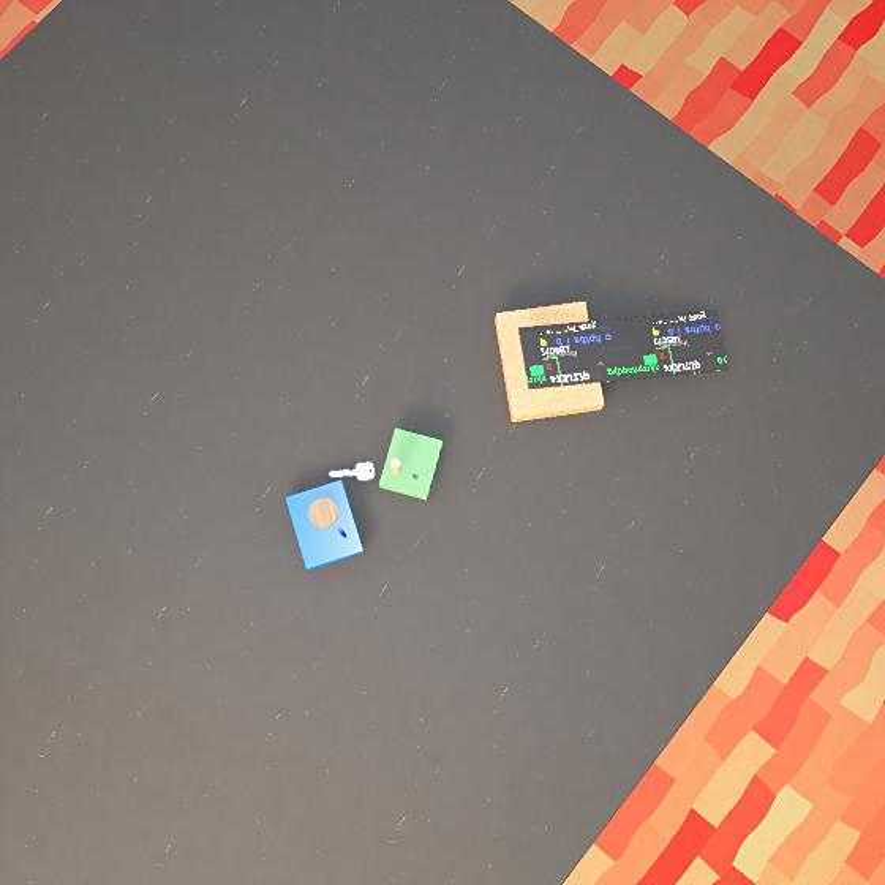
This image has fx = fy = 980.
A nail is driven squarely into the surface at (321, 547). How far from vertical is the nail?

~0°

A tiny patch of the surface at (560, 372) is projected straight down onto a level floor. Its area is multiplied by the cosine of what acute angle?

~9°

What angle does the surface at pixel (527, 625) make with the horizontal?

~0°

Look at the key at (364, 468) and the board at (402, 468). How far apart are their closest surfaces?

~1.0 centimetres

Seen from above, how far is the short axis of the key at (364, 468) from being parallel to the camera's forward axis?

~5°

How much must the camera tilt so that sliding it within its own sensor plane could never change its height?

~12°

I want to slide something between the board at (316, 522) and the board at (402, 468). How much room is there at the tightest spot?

~3.7 centimetres

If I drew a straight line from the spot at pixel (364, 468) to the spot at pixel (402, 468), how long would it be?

~4.6 centimetres

